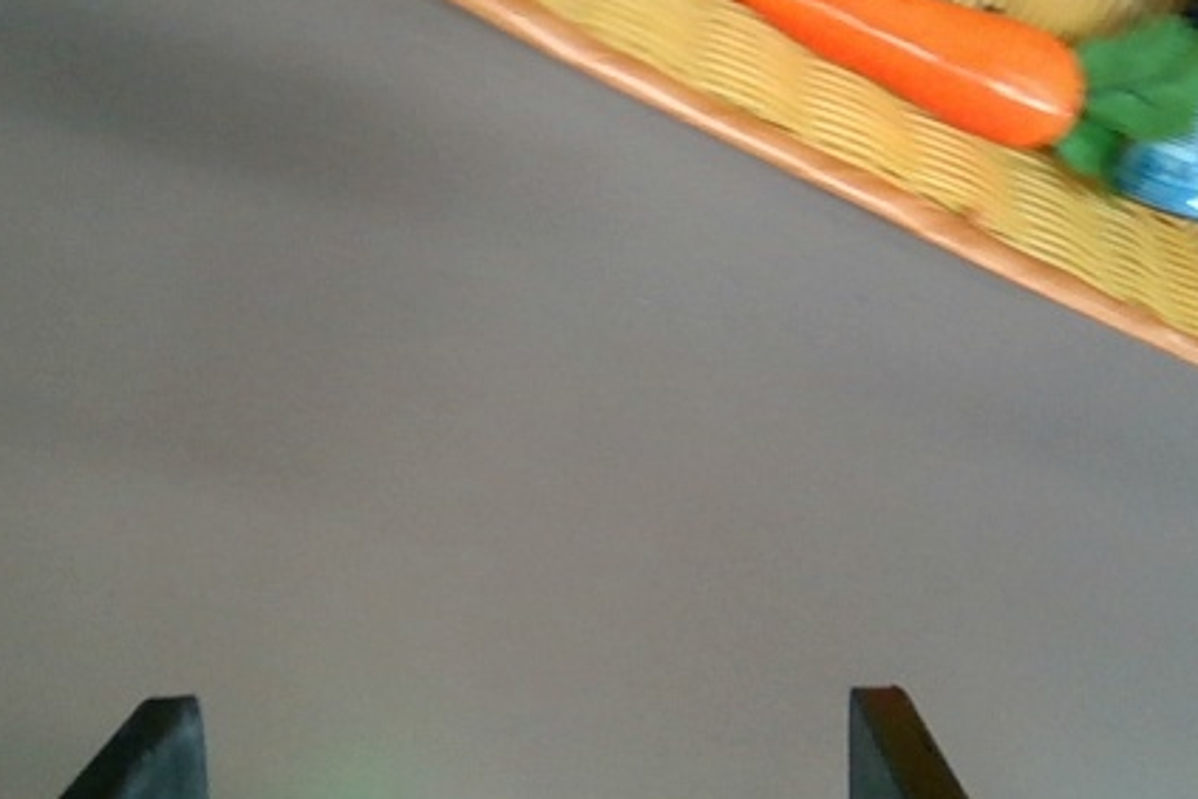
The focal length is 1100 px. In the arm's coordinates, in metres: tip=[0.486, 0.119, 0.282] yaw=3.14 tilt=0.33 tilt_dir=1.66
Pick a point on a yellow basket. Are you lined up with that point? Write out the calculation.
Yellow basket: at (828, 106)
Where the gripper would land: (542, 145)
Offset right in the picture ≈ 0.102 m
Offset up in the picture ≈ 0.021 m
Picture right, in the arm's axes = (cos(yaw), sin(yaw)) = (cos(3.14), sin(3.14)) = (-1.000, 0.002)
Picture up, in the arm's axes = (-sin(yaw), cos(yaw)) = (-0.002, -1.000)
Move = offset right × picture right + offset up × picture up = 0.102 × (-1.000, 0.002) + 0.021 × (-0.002, -1.000) = (-0.102, -0.021) m
Goal = tip + move = (0.486, 0.119) + (-0.102, -0.021) = (0.384, 0.098) m
Length of the move = √((-0.102)² + (-0.021)²) = 0.104 m
Lined up (within 0.02 m)? 0.104 ≥ 0.02, so no
